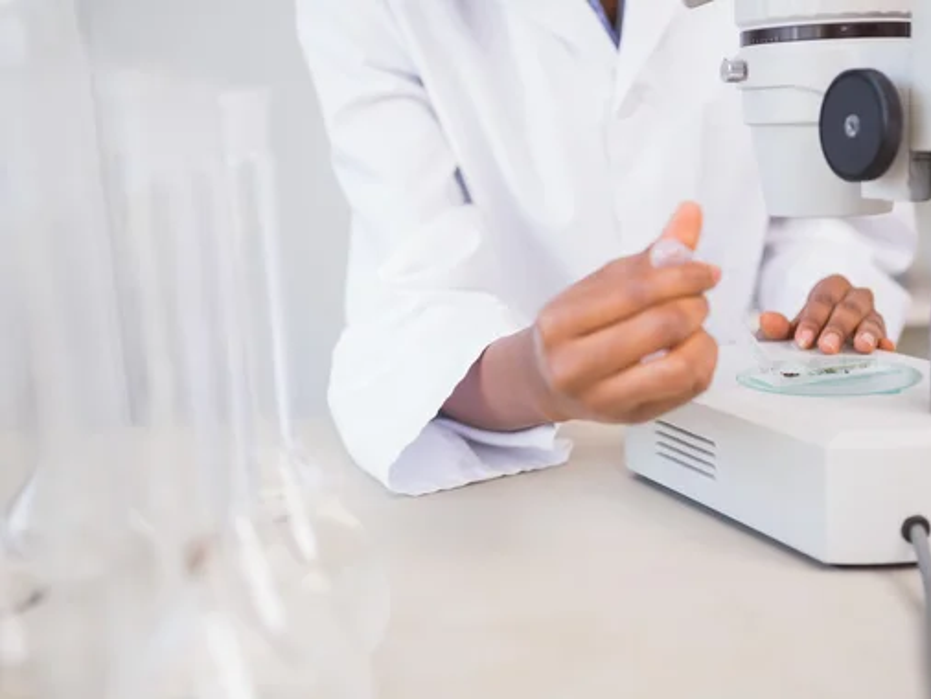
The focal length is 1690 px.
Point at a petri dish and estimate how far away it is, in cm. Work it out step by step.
Pixel: (832, 378)
Edge pixels: (736, 378), (922, 376)
Apparent size = sqrt((922 - 736)^2 + (378 - 376)^2) = 186 px
Actual size: about 9.7 cm
Depth = focal length * actual size / apparent size = 1690 * 9.7 / 186 = 88.1 cm
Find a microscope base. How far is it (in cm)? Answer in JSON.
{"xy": [869, 469], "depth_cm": 76.4}
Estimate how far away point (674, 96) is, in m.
1.164
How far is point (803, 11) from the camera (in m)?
0.782
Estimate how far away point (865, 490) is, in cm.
76.7
